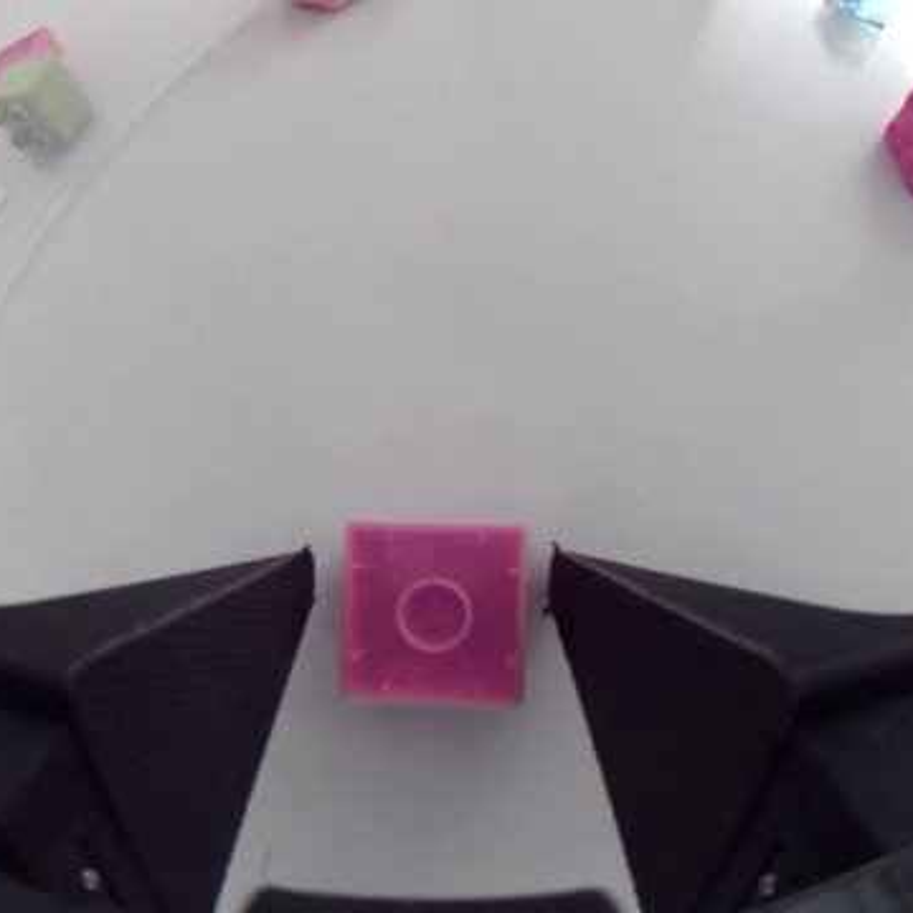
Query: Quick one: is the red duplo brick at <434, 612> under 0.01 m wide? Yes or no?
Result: No
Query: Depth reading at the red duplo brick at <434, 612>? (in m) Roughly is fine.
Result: I'd say 0.10 m.
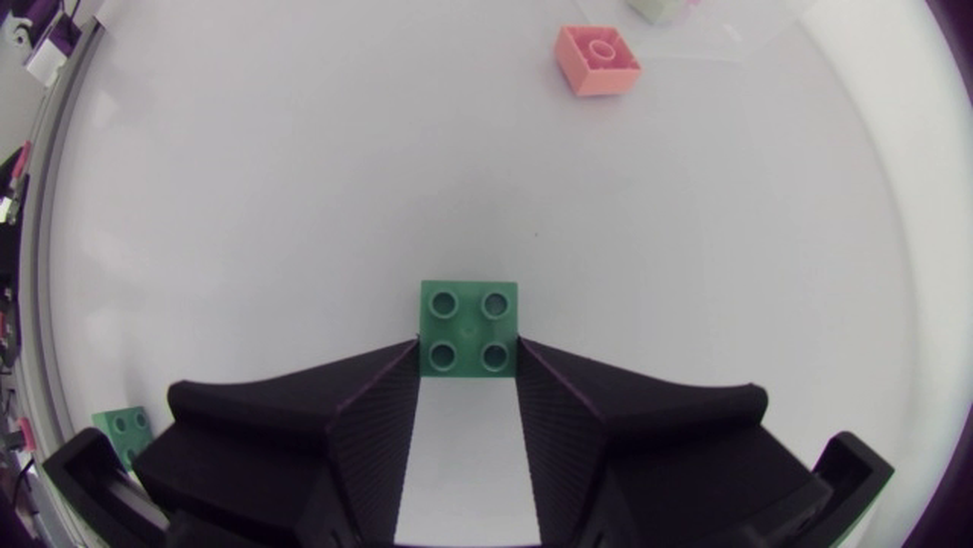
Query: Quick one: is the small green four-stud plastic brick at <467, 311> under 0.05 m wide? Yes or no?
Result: Yes
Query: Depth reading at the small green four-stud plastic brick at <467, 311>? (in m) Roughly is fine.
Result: I'd say 0.11 m.
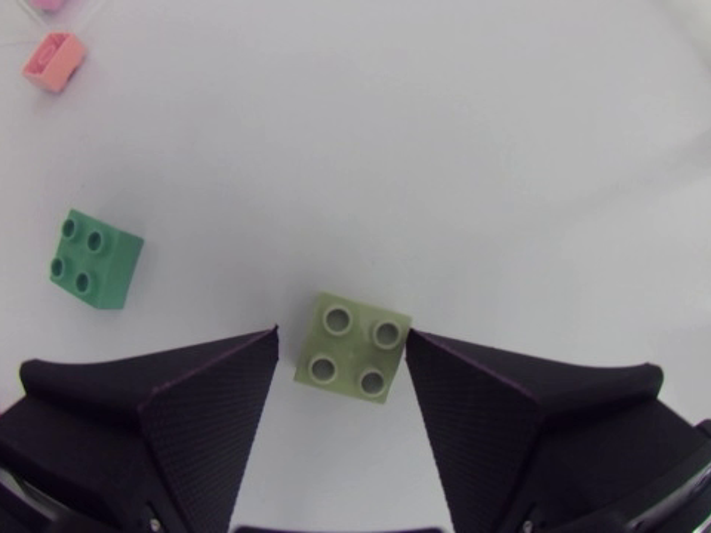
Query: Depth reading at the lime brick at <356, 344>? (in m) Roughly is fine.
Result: I'd say 0.10 m.
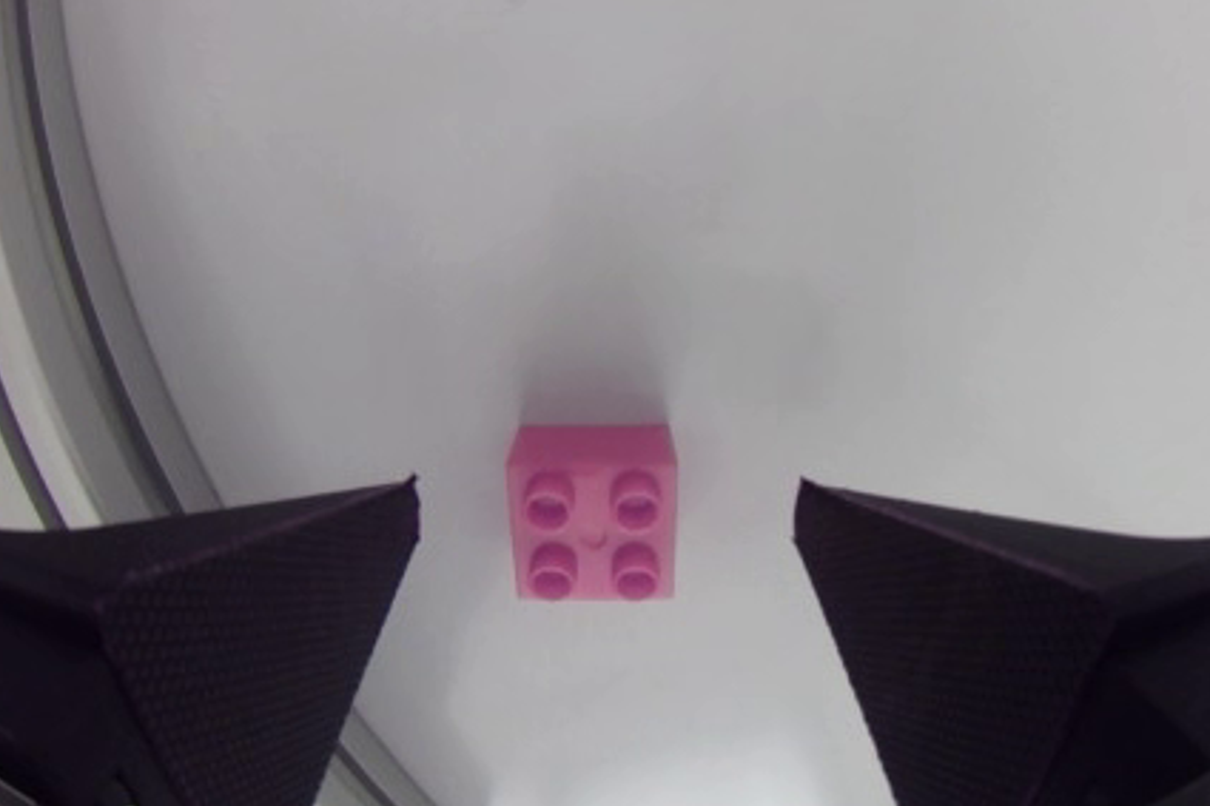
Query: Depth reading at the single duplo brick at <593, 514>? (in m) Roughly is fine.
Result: I'd say 0.12 m.
